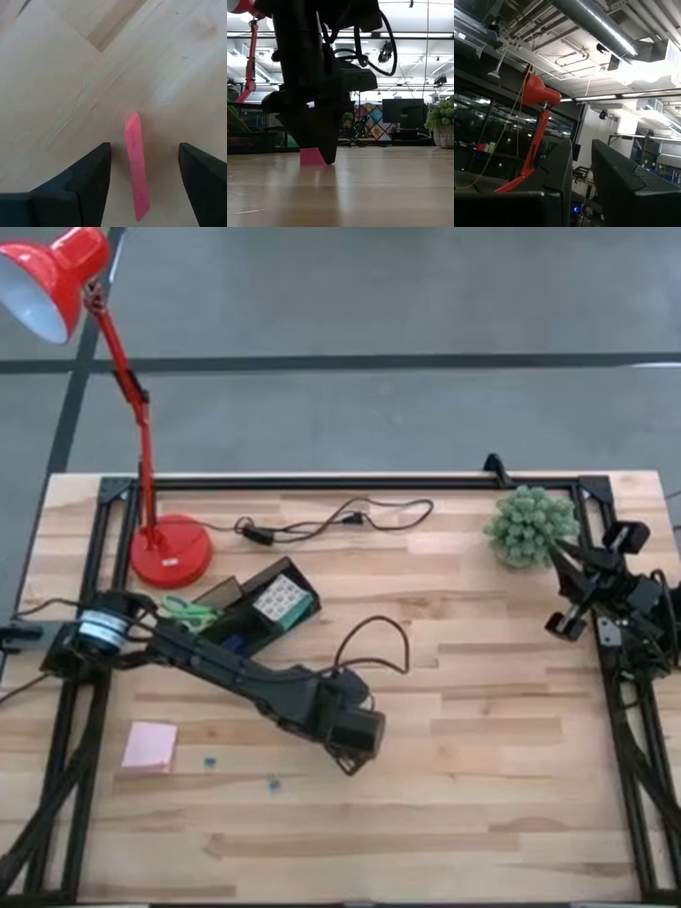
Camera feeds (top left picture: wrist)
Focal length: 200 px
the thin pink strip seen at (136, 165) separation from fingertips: 1.5 cm
